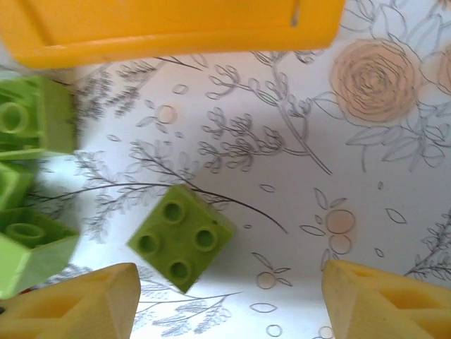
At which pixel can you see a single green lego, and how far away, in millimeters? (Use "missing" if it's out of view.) 182,236, 107 mm
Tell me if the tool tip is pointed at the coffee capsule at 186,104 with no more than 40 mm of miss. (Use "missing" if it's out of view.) missing
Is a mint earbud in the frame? No.
